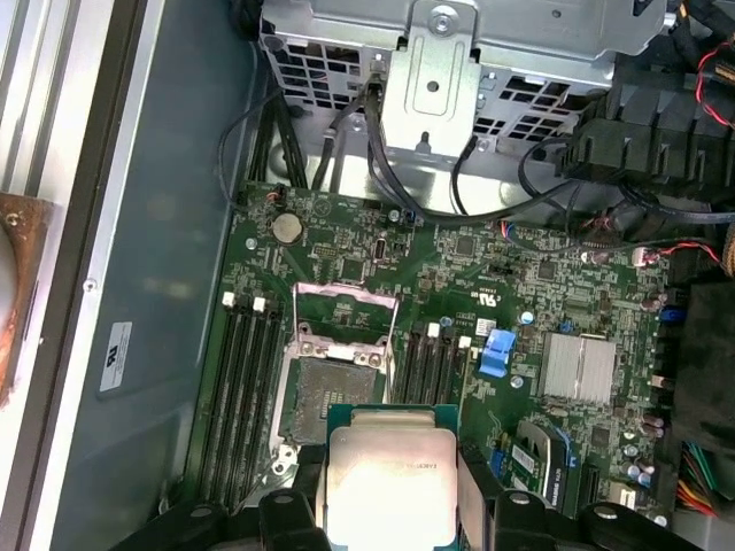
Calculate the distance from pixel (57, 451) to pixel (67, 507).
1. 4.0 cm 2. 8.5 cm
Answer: 1
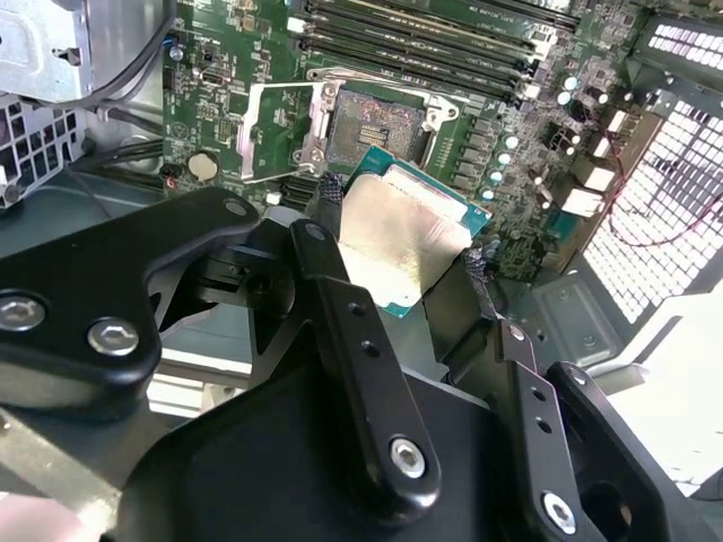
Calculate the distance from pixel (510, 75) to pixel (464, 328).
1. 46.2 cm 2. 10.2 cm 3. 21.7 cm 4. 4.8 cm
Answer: 3
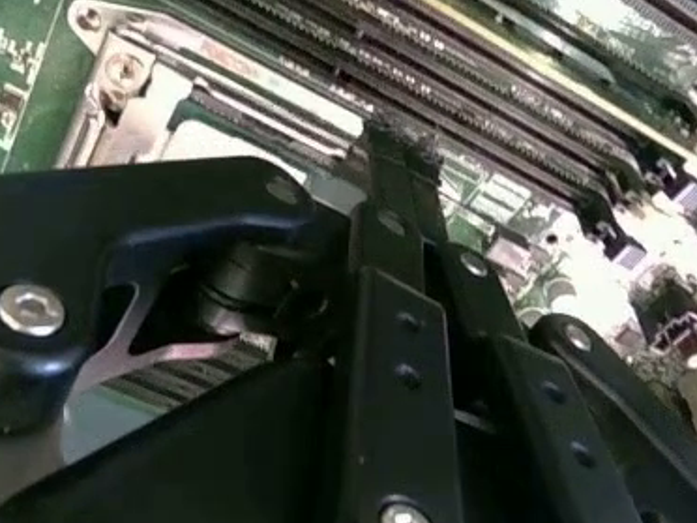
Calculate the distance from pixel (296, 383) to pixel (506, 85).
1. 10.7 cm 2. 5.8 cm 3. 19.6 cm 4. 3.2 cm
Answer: 1
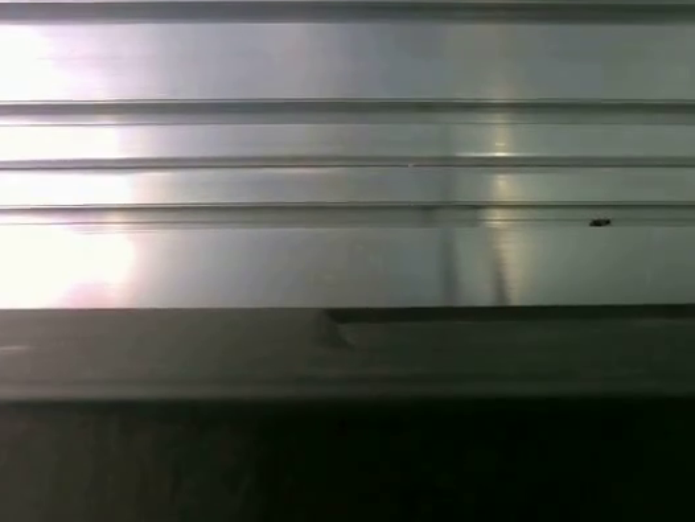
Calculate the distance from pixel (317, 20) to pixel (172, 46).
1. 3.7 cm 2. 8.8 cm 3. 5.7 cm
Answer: 3
